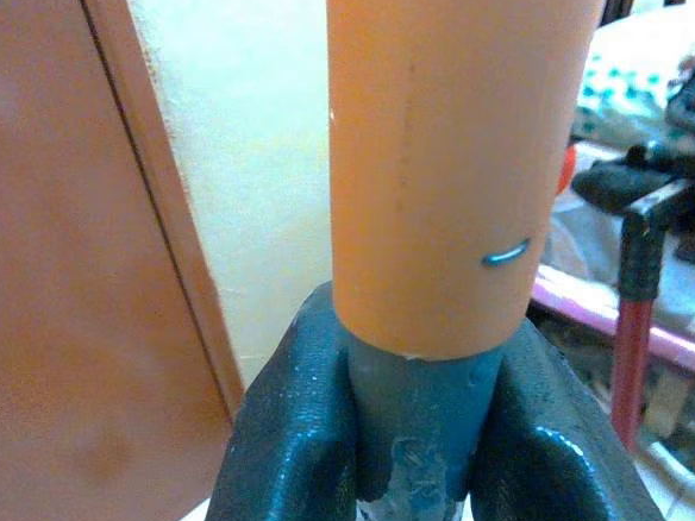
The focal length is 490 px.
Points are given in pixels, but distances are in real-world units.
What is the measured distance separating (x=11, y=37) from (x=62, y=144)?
0.331ft

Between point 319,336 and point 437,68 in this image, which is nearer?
point 437,68

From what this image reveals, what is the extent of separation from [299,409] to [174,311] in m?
0.66

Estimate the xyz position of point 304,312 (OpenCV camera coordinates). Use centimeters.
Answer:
(-0.7, 0.8, 7.6)

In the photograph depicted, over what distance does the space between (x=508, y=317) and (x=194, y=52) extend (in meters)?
0.58

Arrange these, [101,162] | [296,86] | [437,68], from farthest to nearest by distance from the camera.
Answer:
[296,86]
[101,162]
[437,68]

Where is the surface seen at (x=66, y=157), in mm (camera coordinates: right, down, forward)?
(-291, -106, 507)

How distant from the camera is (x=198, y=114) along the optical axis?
58.7 centimetres

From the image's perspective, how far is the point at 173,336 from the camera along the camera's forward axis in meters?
0.69

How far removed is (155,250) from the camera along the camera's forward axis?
0.62 meters

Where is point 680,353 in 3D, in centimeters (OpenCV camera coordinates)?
(48.1, 13.5, 67.9)

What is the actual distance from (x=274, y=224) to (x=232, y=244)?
3.01 inches

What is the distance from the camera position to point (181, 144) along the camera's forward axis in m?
0.59

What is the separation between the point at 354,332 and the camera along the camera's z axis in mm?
60

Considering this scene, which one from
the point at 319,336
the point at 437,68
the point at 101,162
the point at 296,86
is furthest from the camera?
the point at 296,86

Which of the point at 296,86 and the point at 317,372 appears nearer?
the point at 317,372

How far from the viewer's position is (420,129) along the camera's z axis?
0.163 feet

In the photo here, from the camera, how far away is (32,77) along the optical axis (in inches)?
18.21

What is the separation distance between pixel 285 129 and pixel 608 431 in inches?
26.48

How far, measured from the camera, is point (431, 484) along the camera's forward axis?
0.226ft

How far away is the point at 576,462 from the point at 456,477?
0.066ft

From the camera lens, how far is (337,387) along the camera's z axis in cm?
6.4

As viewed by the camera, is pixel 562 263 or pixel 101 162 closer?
pixel 101 162
